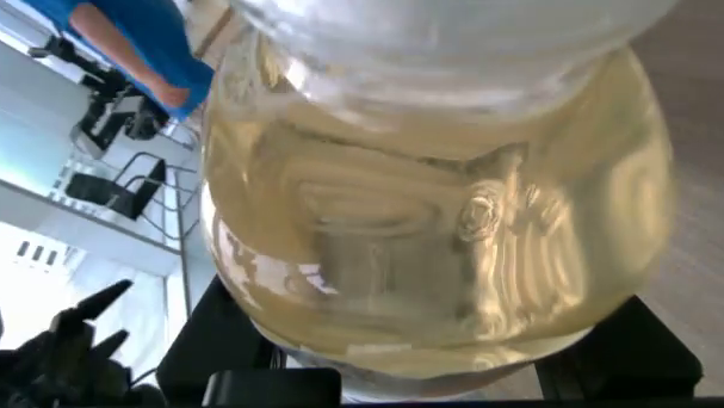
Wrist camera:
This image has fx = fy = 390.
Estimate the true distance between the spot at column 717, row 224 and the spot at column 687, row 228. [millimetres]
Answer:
18 mm.
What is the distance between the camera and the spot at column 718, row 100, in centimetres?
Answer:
35 cm.
